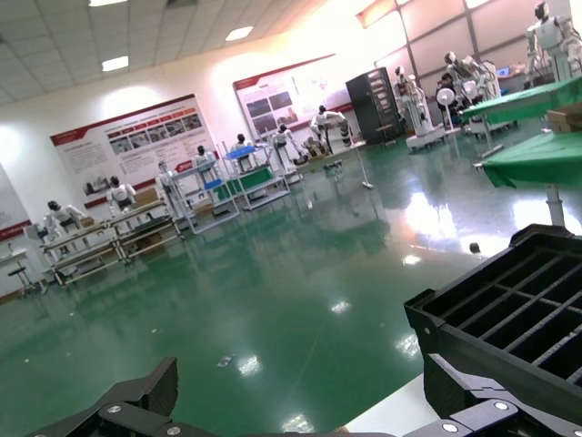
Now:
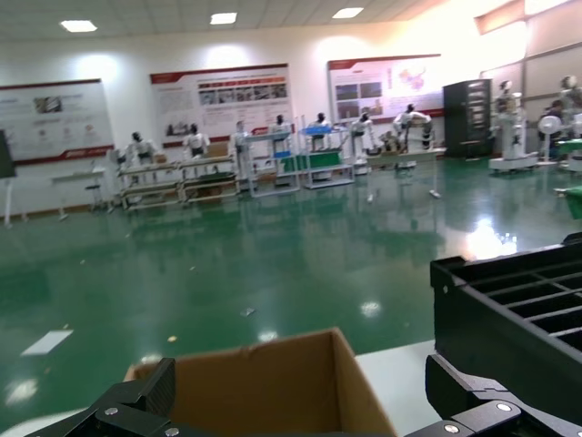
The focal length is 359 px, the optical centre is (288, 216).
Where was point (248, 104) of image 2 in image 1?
[165, 142]
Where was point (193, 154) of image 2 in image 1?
[120, 207]
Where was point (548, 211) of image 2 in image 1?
[466, 172]
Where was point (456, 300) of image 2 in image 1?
[439, 340]
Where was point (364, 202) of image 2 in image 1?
[305, 209]
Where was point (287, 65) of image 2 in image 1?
[194, 95]
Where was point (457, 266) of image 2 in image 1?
[429, 299]
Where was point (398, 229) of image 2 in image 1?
[344, 226]
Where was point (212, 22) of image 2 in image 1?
[104, 69]
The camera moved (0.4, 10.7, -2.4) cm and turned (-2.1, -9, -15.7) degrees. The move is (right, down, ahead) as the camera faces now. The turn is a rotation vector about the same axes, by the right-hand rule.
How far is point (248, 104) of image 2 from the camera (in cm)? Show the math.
In image 1: (165, 142)
Lens distortion: small
Corrected for the turn = (165, 142) rotated by (2.1, 9, 15.7) degrees = (249, 109)
Parallax in y = 109 - 104 = 5 px, too small to triangulate
Depth ≈ 735.1 cm
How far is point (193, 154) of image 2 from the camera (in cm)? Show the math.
In image 1: (120, 207)
Lens distortion: small
Corrected for the turn = (120, 207) rotated by (2.1, 9, 15.7) degrees = (193, 159)
Parallax in y = 159 - 154 = 5 px, too small to triangulate
Depth ≈ 673.4 cm
